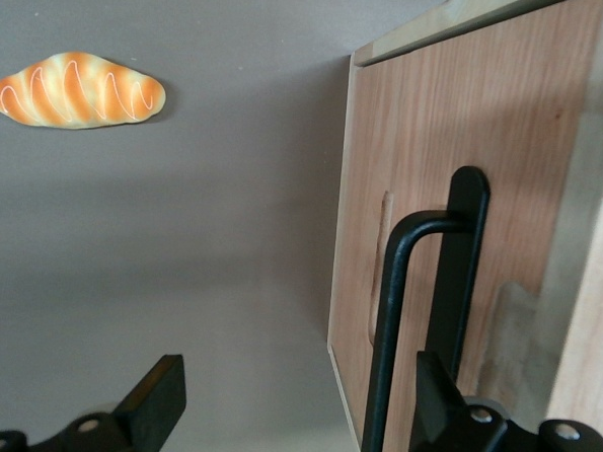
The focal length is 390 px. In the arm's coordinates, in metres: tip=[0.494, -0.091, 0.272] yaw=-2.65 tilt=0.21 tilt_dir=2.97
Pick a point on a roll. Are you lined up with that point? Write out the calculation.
Roll: at (78, 89)
Where the gripper would land: (272, 192)
Gap right in the picture ≈ -0.158 m
Gap up in the picture ≈ 0.105 m
Picture right, in the arm's axes = (cos(yaw), sin(yaw)) = (cos(-2.65), sin(-2.65)) = (-0.882, -0.472)
Picture up, in the arm's axes = (-sin(yaw), cos(yaw)) = (0.472, -0.882)
Move = gap right × picture right + gap up × picture up = -0.158 × (-0.882, -0.472) + 0.105 × (0.472, -0.882) = (0.189, -0.018) m
New position = tip + move = (0.494, -0.091) + (0.189, -0.018) = (0.683, -0.109) m
Length of the move = √(0.189² + (-0.018)²) = 0.190 m
Lined up (within 0.02 m)? 0.190 ≥ 0.02, so no
